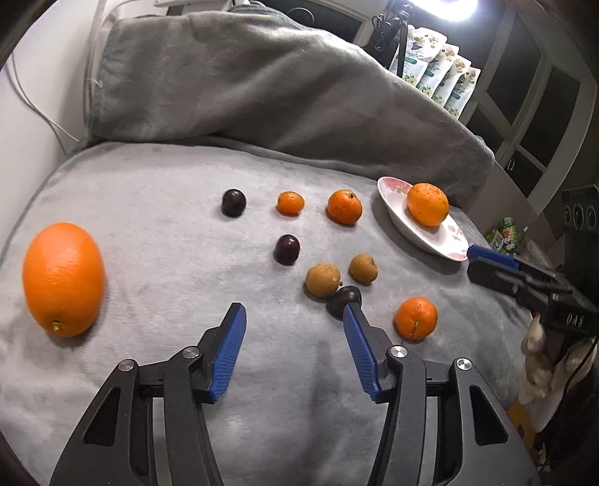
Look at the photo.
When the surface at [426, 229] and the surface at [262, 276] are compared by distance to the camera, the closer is the surface at [262, 276].
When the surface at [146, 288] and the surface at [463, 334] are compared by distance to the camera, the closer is the surface at [146, 288].
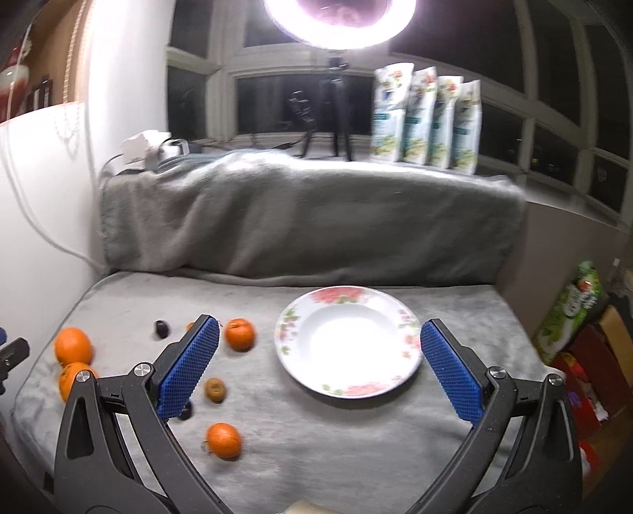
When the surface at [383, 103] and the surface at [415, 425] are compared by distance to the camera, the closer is the surface at [415, 425].
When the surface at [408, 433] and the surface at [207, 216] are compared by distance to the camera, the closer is the surface at [408, 433].
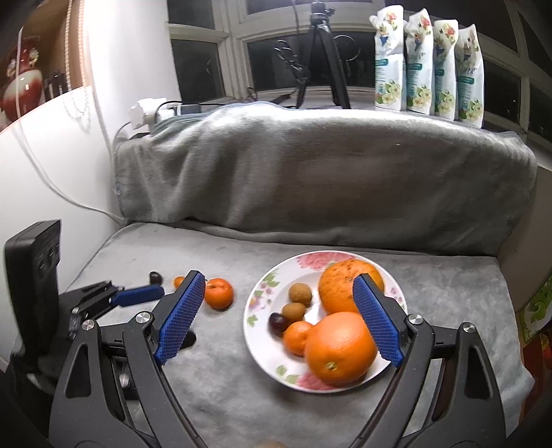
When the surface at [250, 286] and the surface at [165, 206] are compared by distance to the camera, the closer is the surface at [250, 286].
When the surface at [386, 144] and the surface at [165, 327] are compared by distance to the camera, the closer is the surface at [165, 327].
